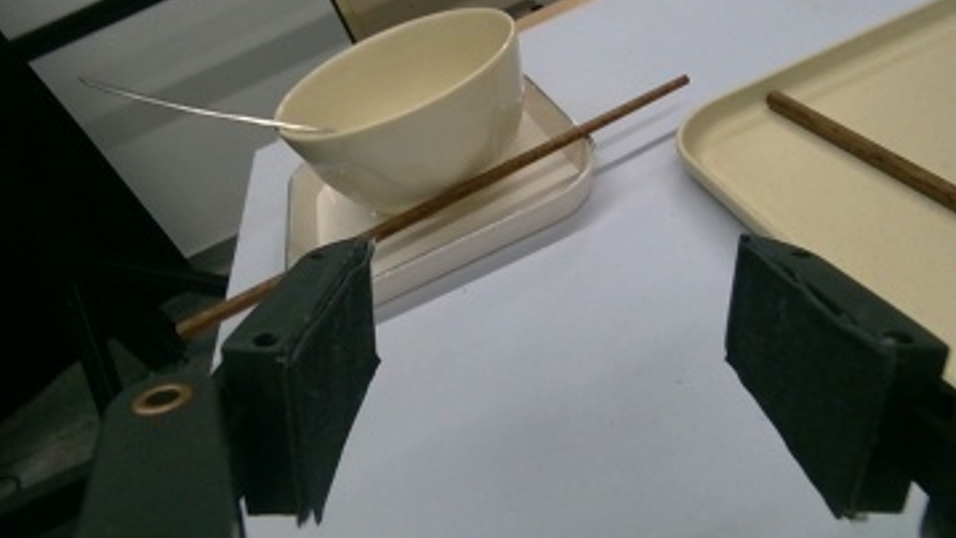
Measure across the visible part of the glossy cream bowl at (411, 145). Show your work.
Physical size ~ 9.9 cm
Edges: (310, 162), (518, 58)
Size in the image = sqrt((518 - 310)**2 + (162 - 58)**2) = 233 px
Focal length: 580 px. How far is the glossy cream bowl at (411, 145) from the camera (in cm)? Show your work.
Distance from the camera = focal length * physical size / size in the image = 580 * 9.9 / 233 = 24.6 cm
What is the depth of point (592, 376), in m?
0.188
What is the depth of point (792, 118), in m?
0.246
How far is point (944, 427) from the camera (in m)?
0.065
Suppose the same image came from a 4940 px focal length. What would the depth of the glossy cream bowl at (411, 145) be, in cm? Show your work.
Distance from the camera = focal length * physical size / size in the image = 4940 * 9.9 / 233 = 209.9 cm
